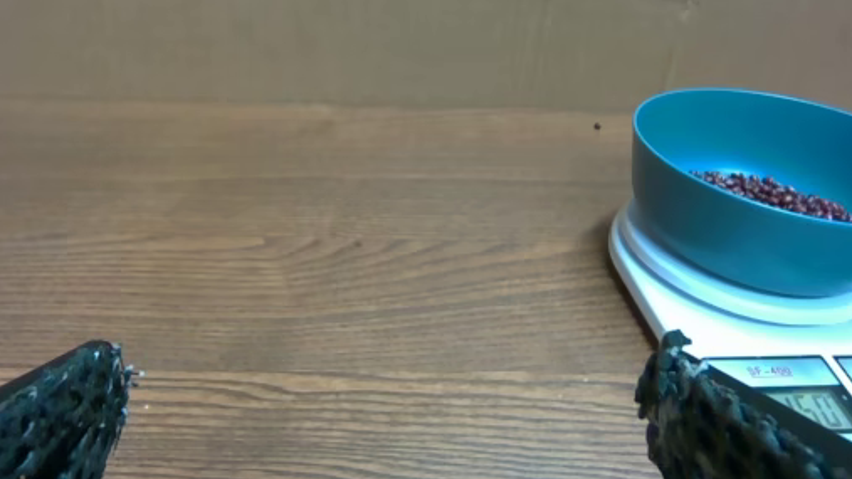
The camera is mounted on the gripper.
finger-to-blue bowl located at (728, 130) gap (millimetres): 396
the scale located at (824, 352) fingertip range (millimetres): 309
